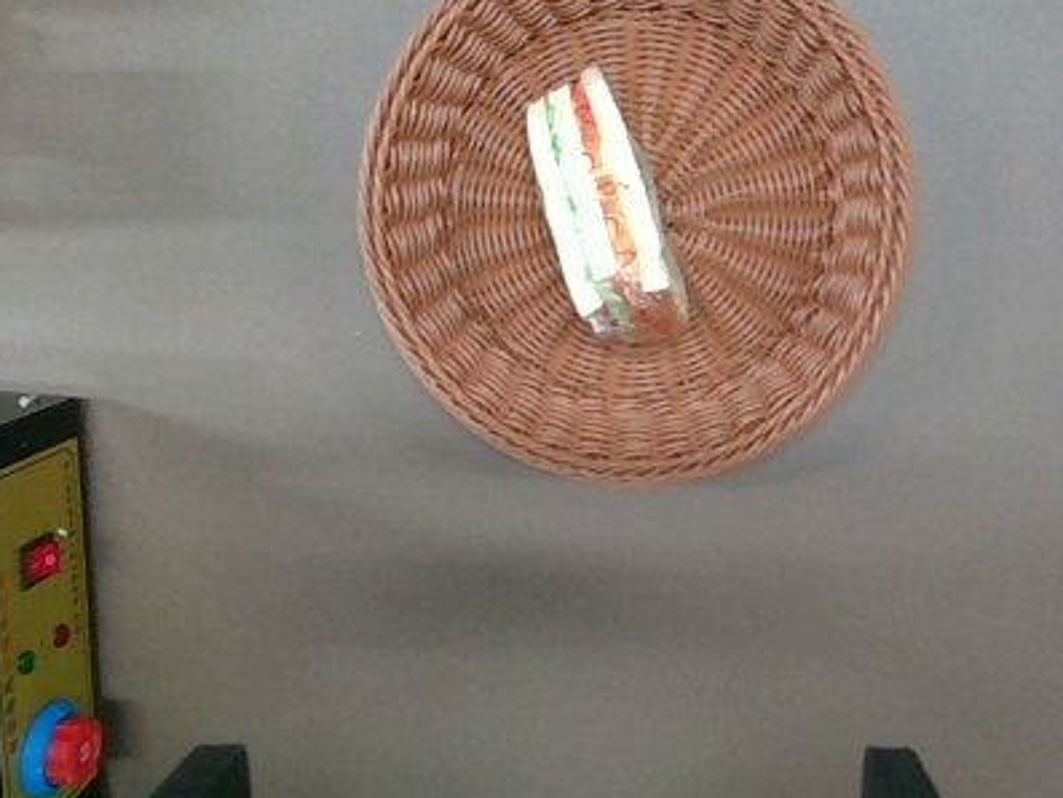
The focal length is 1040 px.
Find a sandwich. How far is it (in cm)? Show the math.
Position in the image: (601, 212)
Opposite edges: (564, 83), (638, 335)
Size in pixels = √((638 - 564)² + (335 - 83)²) = 263 px
Real size ≈ 13.5 cm
Distance = focal length × real size / size in pixels = 1040 × 13.5 / 263 = 53.4 cm
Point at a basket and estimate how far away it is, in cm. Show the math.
Position in the image: (809, 349)
Opposite edges: (360, 199), (911, 199)
Size in pixels = 911 - 360 = 551 px
Real size ≈ 29.1 cm
Distance = focal length × real size / size in pixels = 1040 × 29.1 / 551 = 54.9 cm
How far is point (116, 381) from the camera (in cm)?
63.4
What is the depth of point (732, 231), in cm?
58.9
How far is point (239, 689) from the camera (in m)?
0.680
